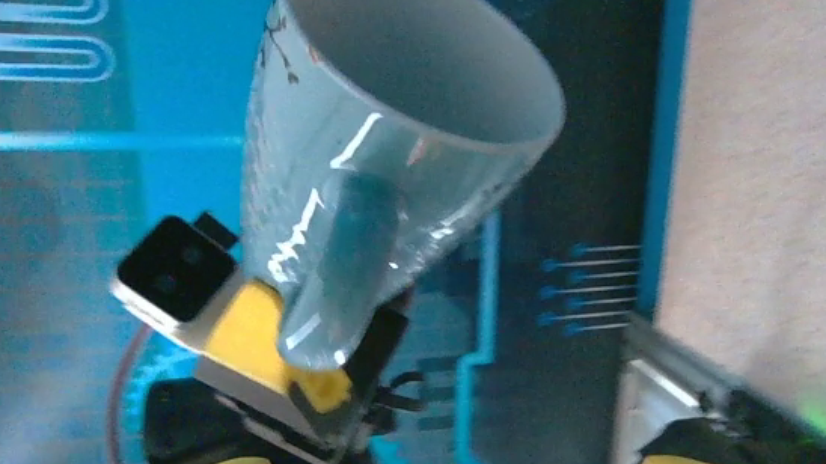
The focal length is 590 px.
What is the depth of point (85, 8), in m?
0.56
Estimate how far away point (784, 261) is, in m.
0.54
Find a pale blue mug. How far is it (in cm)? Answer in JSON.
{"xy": [400, 64], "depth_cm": 17.7}
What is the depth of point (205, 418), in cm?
31.7
